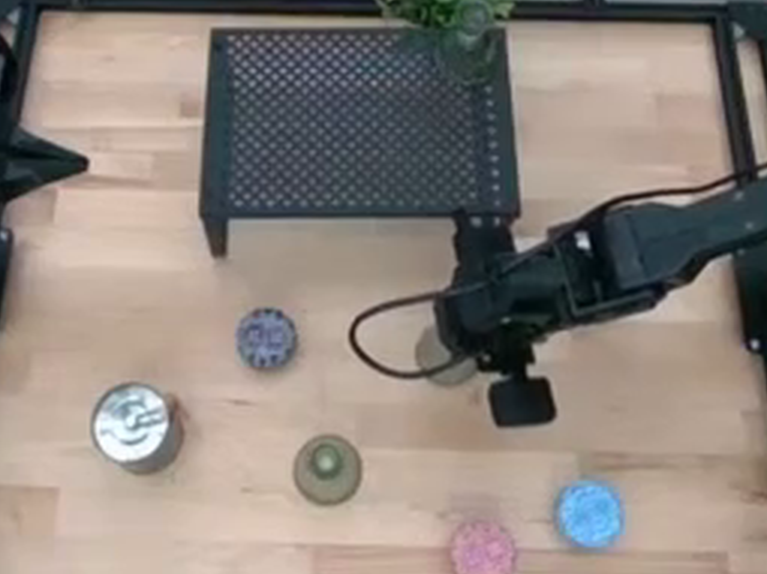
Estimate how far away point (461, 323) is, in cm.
82.7
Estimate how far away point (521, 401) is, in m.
0.839
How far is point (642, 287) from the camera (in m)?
0.725
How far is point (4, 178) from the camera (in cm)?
69.9
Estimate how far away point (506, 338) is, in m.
0.837
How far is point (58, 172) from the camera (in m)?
0.713
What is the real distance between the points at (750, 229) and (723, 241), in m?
0.021
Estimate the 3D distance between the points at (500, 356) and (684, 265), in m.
0.212
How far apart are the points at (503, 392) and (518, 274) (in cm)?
15.5
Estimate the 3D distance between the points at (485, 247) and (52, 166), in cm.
40.3
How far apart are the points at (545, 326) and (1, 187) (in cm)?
45.7
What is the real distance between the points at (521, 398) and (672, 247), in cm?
20.6
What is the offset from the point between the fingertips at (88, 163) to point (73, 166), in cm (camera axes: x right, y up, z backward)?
-0.9, -0.2, 0.8
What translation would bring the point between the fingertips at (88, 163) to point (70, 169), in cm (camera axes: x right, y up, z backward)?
-1.1, -0.4, 0.9
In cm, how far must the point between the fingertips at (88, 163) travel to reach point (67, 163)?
1.6
